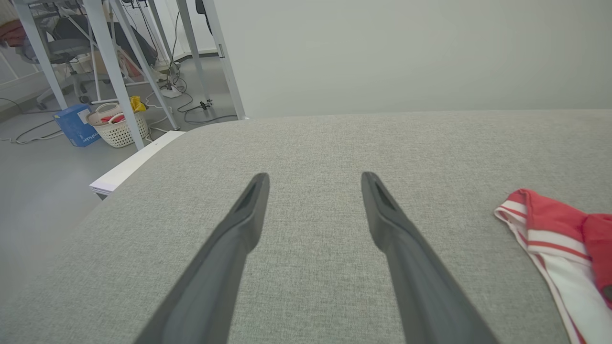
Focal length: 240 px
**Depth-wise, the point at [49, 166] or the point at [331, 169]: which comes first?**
The point at [331, 169]

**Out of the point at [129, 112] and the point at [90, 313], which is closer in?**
The point at [90, 313]

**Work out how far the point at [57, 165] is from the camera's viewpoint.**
About 1.261 m

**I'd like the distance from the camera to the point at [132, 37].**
About 1.067 m

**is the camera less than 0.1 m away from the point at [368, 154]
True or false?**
False

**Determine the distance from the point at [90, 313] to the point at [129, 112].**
About 1.013 m

